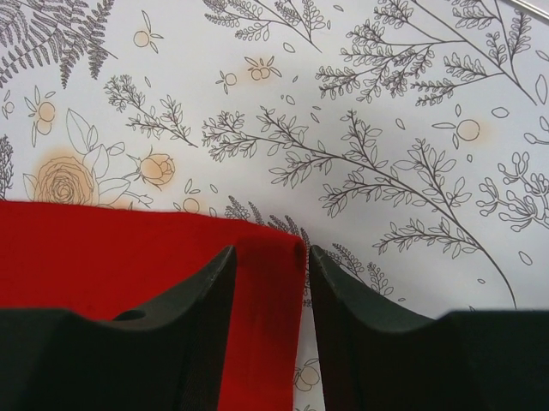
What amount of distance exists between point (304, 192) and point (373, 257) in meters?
0.043

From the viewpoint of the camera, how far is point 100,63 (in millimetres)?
173

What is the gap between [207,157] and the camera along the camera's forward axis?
6.48 inches

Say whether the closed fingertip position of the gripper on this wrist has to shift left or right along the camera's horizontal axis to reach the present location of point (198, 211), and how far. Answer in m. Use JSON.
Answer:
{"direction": "left", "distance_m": 0.036}

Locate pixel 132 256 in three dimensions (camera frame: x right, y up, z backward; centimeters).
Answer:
(-7.4, -2.5, -17.5)

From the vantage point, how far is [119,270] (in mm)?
177

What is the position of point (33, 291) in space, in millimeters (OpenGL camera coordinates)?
(-136, -46, -188)

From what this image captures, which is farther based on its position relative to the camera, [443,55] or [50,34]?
[50,34]

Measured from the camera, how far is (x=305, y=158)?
0.510 feet

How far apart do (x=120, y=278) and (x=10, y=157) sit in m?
0.094

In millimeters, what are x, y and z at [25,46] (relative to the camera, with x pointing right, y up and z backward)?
(-135, 88, -181)

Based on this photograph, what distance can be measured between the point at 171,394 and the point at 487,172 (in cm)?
14.3

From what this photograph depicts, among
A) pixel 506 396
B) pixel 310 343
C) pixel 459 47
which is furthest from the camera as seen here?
pixel 310 343

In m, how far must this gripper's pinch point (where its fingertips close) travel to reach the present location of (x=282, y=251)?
0.010

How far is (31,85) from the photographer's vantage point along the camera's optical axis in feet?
0.596

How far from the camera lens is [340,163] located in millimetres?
152

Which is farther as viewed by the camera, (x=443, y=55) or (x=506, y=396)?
(x=443, y=55)

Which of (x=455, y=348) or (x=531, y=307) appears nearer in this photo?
(x=455, y=348)

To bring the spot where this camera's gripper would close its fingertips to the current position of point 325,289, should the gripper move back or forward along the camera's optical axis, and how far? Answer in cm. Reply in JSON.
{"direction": "back", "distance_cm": 5.2}

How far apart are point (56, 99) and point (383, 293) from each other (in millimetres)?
195

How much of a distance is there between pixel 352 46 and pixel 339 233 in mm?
83

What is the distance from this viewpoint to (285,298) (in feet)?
0.525

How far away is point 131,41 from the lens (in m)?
0.168

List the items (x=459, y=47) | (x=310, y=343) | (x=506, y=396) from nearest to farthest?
(x=506, y=396)
(x=459, y=47)
(x=310, y=343)

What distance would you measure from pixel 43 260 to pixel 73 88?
9.5 centimetres

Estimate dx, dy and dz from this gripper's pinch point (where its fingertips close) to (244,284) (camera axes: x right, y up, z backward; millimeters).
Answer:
(-13, -18, -14)

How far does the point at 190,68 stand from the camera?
0.536 feet
